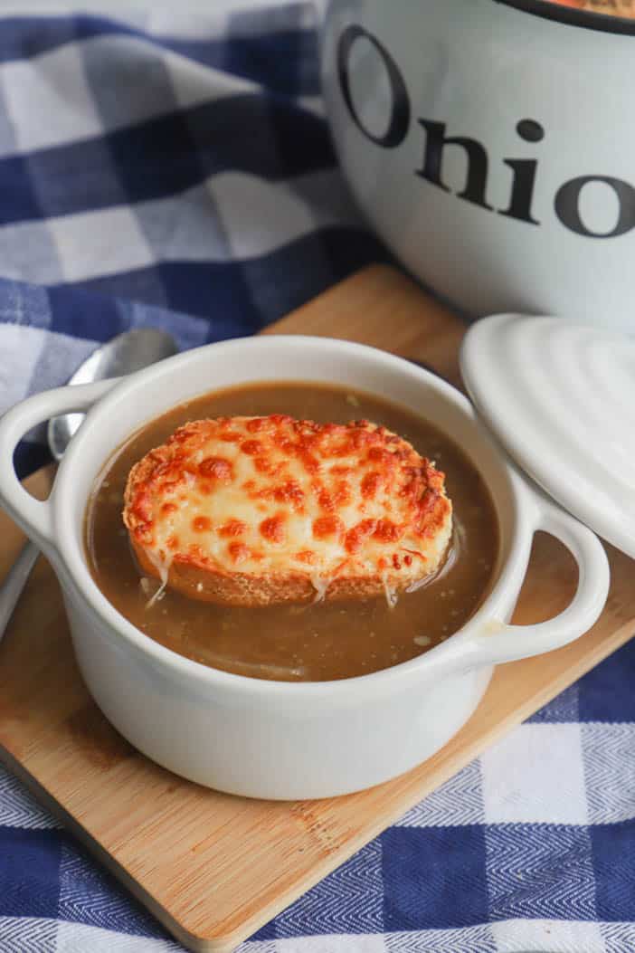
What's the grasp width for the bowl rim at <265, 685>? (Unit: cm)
About 11.4 cm across.
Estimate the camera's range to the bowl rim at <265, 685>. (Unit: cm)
The bowl rim at <265, 685> sits about 44.9 cm away.
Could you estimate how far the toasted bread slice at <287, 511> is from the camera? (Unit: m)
That's 0.482 m.
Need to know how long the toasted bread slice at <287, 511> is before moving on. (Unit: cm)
Best guess, 8.0 cm.
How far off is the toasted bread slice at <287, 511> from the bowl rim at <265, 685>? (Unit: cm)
It comes to 5.1 cm.
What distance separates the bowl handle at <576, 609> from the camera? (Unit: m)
0.468 m from the camera.
